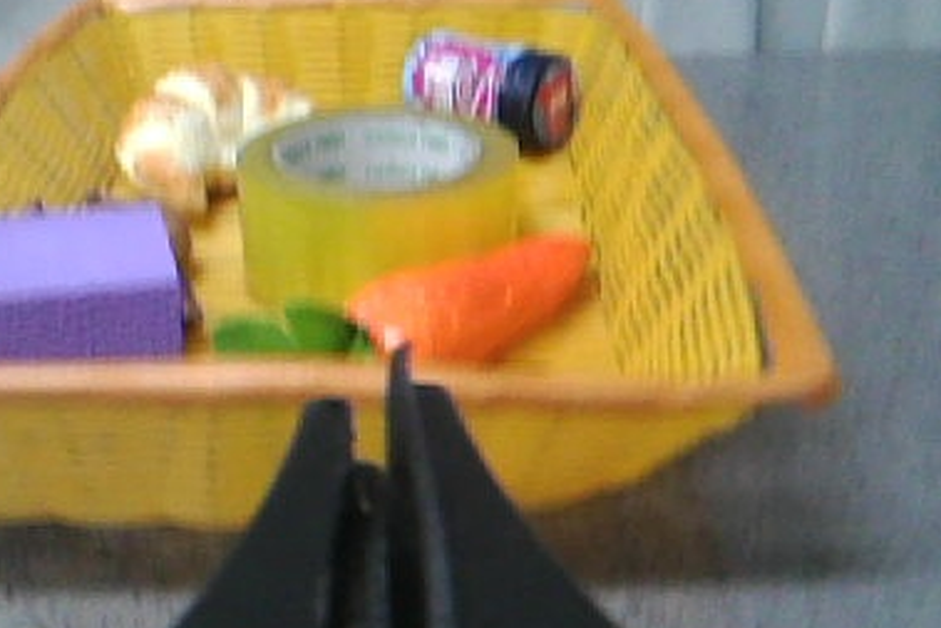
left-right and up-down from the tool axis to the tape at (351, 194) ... left 0.8 centimetres / down 9.5 centimetres
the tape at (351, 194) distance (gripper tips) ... 31.7 centimetres
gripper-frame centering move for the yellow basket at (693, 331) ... right 9.5 centimetres / down 10.6 centimetres
